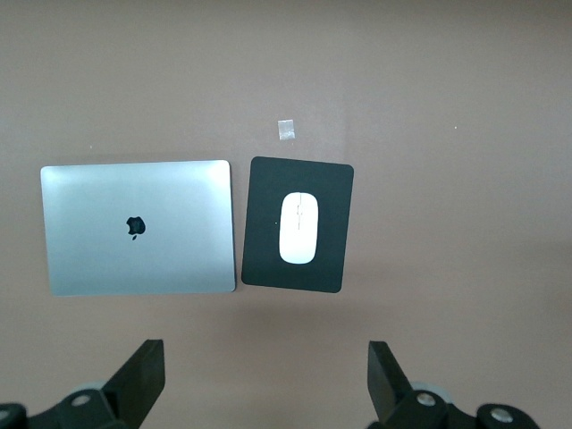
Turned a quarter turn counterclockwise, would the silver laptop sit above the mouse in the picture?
no

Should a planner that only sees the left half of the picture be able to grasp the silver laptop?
yes

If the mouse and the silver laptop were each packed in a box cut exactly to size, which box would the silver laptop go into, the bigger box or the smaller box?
the bigger box

